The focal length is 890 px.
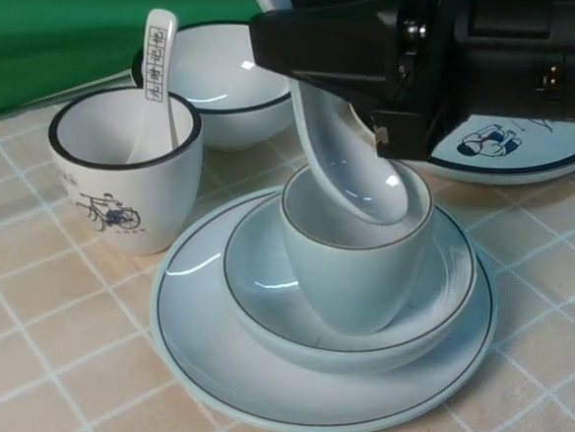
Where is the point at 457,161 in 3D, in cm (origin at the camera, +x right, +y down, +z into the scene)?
(11.3, -3.7, 58.5)

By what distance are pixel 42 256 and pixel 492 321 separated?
0.26 metres

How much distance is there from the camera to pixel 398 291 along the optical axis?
1.405ft

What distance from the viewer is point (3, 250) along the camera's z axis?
21.12 inches

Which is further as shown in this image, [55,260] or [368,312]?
[55,260]

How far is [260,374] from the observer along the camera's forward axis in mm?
447

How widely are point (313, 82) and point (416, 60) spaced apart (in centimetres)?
5.3

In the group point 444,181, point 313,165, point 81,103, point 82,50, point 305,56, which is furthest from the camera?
point 82,50

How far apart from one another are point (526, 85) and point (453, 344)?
0.17 metres

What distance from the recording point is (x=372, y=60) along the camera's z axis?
1.107 feet

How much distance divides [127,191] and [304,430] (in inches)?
6.19

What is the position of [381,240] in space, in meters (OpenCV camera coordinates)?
(0.045, 0.012, 0.431)

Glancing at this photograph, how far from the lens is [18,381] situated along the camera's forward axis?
463 millimetres

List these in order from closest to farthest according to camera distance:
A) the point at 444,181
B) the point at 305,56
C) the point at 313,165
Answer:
the point at 305,56 < the point at 313,165 < the point at 444,181

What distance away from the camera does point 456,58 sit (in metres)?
0.33

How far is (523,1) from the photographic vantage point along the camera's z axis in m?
0.32

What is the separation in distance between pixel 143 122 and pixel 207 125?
0.04m

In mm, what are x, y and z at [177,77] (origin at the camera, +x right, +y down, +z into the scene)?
(-73, -93, 618)

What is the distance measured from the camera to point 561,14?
30.9 centimetres

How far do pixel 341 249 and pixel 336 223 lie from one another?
39mm

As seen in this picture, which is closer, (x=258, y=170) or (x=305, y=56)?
(x=305, y=56)

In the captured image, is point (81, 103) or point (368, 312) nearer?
point (368, 312)

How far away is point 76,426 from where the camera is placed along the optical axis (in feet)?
1.44
